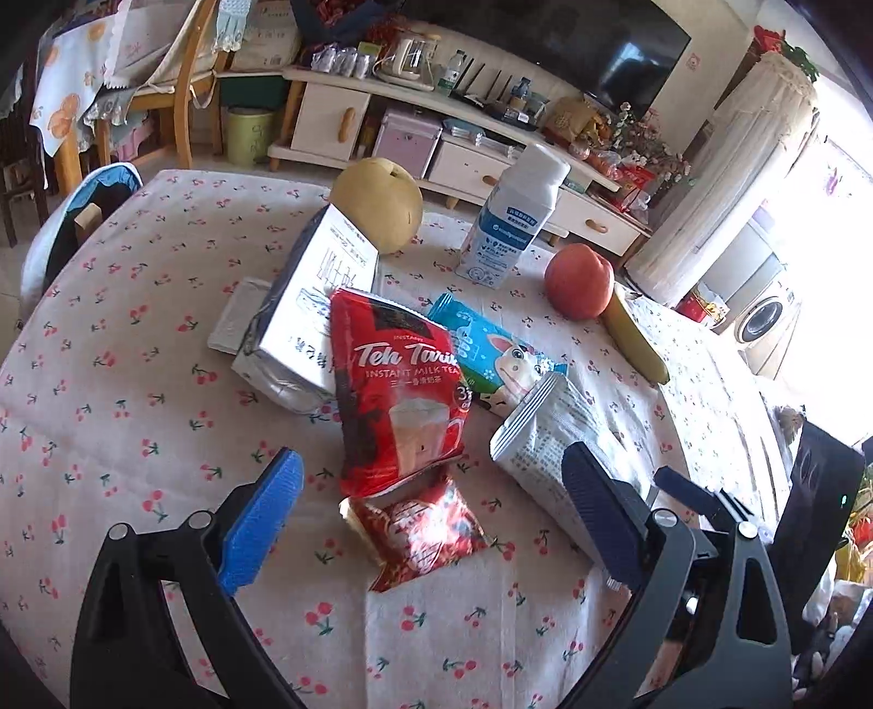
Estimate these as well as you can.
From the camera, how far is the small red packet at (425, 528)?
1: 54.3 centimeters 2: 13.5 centimeters 3: 6.7 centimeters 4: 27.1 centimeters
-> 2
I'd like to know the width of the red milk-tea pouch at (401, 387).
1: 24.2 centimeters 2: 6.4 centimeters 3: 12.5 centimeters
-> 2
Compute the norm of the vector from the small red packet at (425, 528) to the red milk-tea pouch at (401, 387).
1: 1.5 centimeters 2: 3.2 centimeters 3: 6.8 centimeters 4: 14.5 centimeters
-> 3
Compute the depth of the red milk-tea pouch at (401, 387) in camera coordinates.
1: 8.1 centimeters 2: 16.1 centimeters 3: 63.9 centimeters 4: 32.1 centimeters
-> 2
